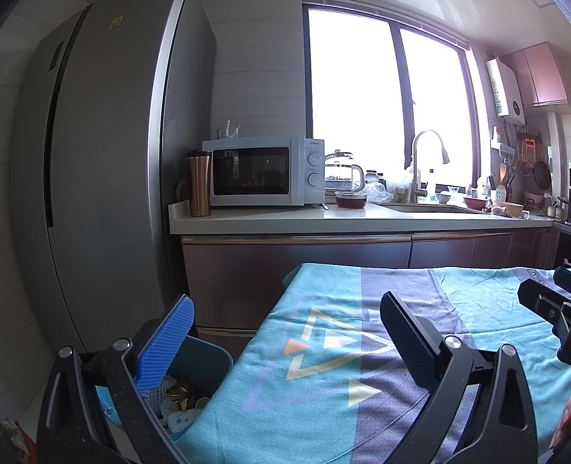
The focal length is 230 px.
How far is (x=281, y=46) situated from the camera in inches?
39.28

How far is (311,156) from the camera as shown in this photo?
80.2cm

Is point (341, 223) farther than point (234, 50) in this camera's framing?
No

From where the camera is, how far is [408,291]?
37.7 cm

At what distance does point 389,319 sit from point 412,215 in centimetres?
73.8

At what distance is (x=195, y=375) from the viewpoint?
0.328 meters

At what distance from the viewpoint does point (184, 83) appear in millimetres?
654

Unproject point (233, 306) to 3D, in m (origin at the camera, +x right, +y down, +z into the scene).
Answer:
(-0.165, 0.236, 0.696)

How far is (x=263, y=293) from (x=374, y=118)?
121.2cm

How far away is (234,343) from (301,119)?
42.29 inches

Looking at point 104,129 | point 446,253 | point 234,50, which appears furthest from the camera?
point 234,50

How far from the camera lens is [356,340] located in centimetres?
26.1

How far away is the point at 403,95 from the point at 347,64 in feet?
1.387

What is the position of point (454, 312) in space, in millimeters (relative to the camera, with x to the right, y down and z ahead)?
(274, 132, 288)

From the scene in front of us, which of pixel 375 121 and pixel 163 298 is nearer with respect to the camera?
pixel 163 298

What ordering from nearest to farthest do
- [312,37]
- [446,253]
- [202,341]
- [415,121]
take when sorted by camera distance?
[202,341] → [446,253] → [312,37] → [415,121]

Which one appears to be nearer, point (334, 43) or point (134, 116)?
point (134, 116)

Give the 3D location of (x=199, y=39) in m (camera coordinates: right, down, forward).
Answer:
(-0.370, -0.820, 0.683)

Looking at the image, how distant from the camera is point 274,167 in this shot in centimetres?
78.3

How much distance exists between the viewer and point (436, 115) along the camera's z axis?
1.247 metres

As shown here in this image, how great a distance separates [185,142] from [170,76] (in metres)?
0.261

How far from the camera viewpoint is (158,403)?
0.909ft

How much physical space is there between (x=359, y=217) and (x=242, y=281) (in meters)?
0.401
